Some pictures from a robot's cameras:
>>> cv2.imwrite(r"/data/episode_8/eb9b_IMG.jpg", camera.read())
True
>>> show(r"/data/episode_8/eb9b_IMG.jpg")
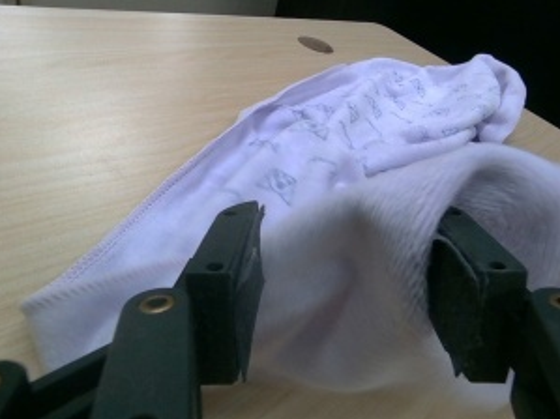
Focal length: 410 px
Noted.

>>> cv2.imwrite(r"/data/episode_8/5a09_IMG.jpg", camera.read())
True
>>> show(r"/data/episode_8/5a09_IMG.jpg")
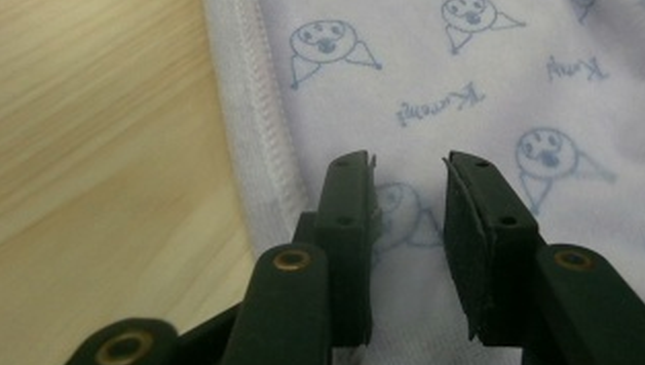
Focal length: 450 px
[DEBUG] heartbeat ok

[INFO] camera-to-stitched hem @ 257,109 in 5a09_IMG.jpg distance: 0.112 meters
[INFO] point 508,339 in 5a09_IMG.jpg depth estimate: 0.077 meters
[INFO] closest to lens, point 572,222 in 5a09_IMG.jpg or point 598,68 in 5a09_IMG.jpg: point 572,222 in 5a09_IMG.jpg
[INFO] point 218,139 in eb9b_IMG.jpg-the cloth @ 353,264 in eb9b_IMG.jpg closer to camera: the cloth @ 353,264 in eb9b_IMG.jpg
